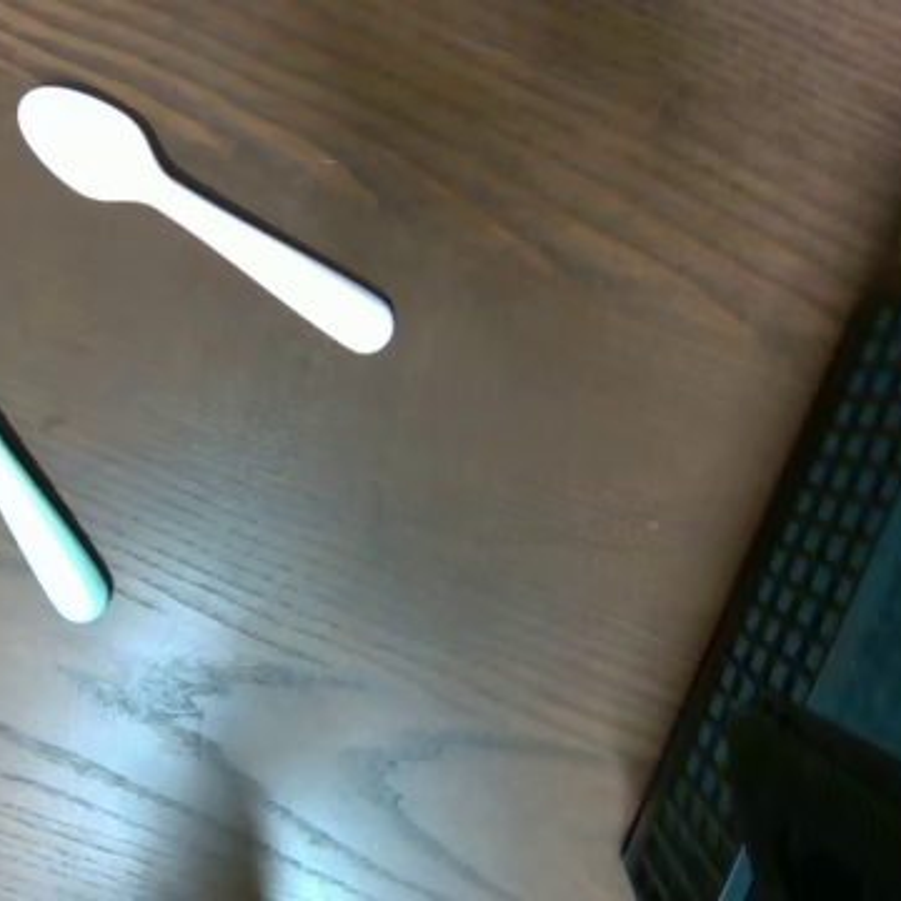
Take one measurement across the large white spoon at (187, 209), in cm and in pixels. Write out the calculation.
True span ≈ 16.4 cm
Edge pixels: (23, 100), (386, 342)
Span in the image = √((386 - 23)² + (342 - 100)²) = 436 px
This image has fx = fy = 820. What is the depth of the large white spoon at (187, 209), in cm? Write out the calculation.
Distance from the camera = focal length × true span / span in the image = 820 × 16.4 / 436 = 30.8 cm
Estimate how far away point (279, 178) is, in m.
0.313
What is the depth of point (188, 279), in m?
0.316
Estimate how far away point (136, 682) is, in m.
0.332
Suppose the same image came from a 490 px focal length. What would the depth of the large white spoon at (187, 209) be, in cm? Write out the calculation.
Distance from the camera = focal length × true span / span in the image = 490 × 16.4 / 436 = 18.4 cm
